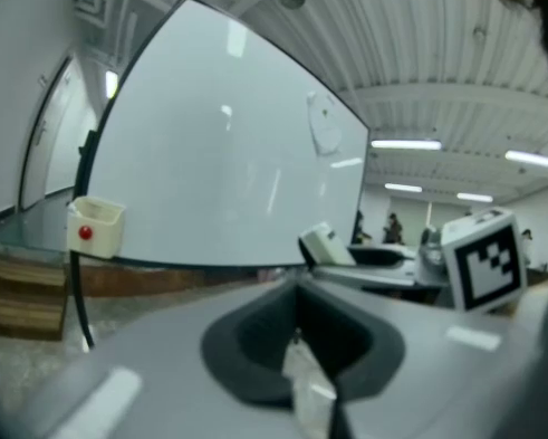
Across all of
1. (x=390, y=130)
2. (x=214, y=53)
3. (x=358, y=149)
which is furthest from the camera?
(x=390, y=130)

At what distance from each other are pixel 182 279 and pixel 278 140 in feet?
5.588

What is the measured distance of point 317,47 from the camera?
127.8cm

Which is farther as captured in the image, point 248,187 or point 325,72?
point 325,72

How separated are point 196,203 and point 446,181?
5621 mm

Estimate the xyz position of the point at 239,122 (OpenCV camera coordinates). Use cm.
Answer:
(-12.1, -31.7, 50.0)

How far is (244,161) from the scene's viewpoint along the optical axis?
21.25 inches

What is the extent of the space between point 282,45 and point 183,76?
1.912m

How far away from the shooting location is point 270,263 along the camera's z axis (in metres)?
0.675

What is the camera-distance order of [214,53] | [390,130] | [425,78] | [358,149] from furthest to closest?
1. [390,130]
2. [425,78]
3. [358,149]
4. [214,53]

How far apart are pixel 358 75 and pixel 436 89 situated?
1.011m

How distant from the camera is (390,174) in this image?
12.652 ft

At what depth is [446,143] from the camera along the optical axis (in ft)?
6.650

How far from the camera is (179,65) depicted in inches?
14.07

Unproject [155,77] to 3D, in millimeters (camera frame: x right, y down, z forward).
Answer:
(-357, -389, 338)

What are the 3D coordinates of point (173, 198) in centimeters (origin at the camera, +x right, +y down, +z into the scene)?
(-28.8, -5.5, 45.1)

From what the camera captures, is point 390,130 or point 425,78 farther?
point 390,130

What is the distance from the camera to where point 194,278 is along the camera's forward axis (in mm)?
1740

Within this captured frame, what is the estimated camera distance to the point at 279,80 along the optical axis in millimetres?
536

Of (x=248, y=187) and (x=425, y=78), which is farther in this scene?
(x=425, y=78)

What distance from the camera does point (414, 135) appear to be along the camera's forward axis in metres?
2.163

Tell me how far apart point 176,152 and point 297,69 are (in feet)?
2.003

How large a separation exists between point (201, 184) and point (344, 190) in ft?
2.331
